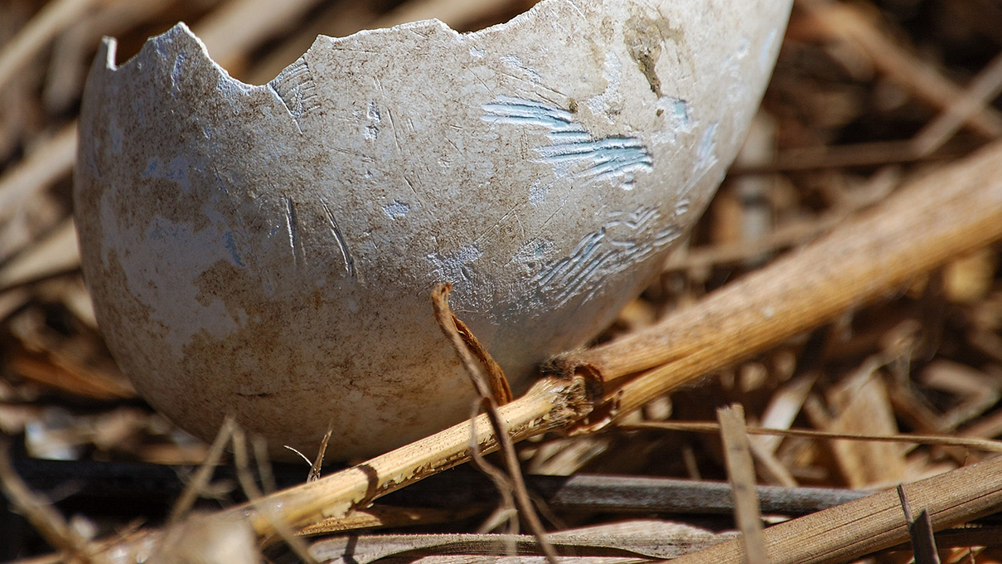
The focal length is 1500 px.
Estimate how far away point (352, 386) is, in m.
0.115
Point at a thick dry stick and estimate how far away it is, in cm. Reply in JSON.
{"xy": [412, 459], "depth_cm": 10.9}
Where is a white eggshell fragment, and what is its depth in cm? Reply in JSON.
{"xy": [419, 188], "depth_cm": 10.9}
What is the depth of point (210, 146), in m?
0.111
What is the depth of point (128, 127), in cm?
11.5
